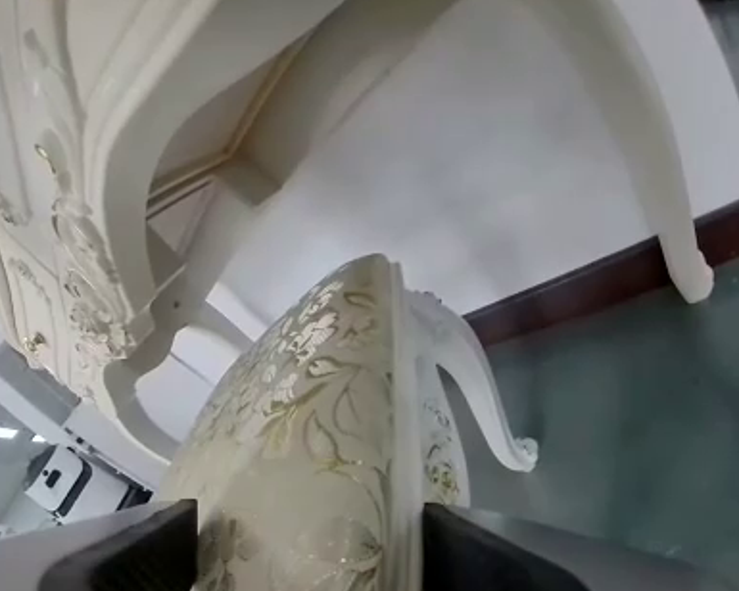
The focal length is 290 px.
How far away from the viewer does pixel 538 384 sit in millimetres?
507

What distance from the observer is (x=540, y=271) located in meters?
0.502

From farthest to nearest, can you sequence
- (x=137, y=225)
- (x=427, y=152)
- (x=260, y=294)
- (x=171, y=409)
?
1. (x=171, y=409)
2. (x=260, y=294)
3. (x=427, y=152)
4. (x=137, y=225)

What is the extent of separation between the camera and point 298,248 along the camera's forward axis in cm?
61.9

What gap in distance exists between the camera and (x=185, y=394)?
1.161 meters

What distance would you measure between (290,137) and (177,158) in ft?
0.550

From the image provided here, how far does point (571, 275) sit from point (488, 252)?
15.0 cm

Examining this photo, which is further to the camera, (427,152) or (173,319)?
(173,319)

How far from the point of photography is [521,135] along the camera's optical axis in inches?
15.20

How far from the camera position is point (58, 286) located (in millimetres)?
168

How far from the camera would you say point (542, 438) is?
45.0cm

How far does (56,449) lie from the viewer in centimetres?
123.6

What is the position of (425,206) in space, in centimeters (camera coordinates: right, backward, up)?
(9.3, -49.2, 14.7)

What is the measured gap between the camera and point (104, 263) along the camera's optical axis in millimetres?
125

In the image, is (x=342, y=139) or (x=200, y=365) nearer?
(x=342, y=139)

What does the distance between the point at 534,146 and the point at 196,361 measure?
4.656 ft

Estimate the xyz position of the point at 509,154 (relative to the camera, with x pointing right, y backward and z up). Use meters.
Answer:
(0.202, -0.407, 0.204)

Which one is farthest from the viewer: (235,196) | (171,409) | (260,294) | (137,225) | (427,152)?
(171,409)

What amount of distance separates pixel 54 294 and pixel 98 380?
0.151 metres

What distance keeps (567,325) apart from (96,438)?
1586 millimetres

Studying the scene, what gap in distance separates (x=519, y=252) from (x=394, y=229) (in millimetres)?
216

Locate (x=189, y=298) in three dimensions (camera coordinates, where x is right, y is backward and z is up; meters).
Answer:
(-0.408, -0.588, 0.008)

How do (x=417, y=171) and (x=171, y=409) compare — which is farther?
(x=171, y=409)
